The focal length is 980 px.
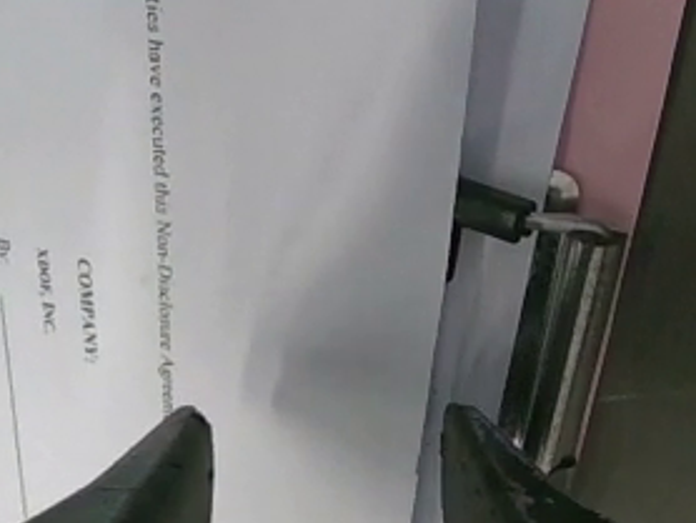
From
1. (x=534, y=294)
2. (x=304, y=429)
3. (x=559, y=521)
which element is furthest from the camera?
(x=304, y=429)

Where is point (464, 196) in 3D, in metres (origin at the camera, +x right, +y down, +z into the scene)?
(0.017, -0.009, 0.140)

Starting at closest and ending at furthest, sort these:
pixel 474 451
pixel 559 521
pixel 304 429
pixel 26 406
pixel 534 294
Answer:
pixel 559 521, pixel 474 451, pixel 534 294, pixel 304 429, pixel 26 406

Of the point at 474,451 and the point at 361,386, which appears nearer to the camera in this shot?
the point at 474,451

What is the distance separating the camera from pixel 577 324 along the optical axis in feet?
0.47

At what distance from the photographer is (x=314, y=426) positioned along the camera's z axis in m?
0.17

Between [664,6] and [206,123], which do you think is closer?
[664,6]

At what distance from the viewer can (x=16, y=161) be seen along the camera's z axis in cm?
16.8

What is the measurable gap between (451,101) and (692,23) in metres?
0.03

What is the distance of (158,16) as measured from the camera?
5.85 inches

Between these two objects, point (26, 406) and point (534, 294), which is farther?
point (26, 406)

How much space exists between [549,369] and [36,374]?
3.84 inches

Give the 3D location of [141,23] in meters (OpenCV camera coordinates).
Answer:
(-0.031, -0.036, 0.150)

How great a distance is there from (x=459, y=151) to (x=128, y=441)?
8.7 cm

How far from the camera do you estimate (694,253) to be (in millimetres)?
133

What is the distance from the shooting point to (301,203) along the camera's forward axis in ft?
0.50

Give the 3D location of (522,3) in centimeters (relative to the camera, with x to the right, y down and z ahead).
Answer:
(2.3, -3.4, 12.9)

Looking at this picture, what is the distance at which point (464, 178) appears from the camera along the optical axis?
0.461 feet

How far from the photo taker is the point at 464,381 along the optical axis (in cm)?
15.3

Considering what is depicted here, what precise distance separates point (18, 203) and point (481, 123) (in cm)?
8.4

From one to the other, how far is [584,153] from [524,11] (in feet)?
0.07

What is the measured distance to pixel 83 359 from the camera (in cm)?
18.0

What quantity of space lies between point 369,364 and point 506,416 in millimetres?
23
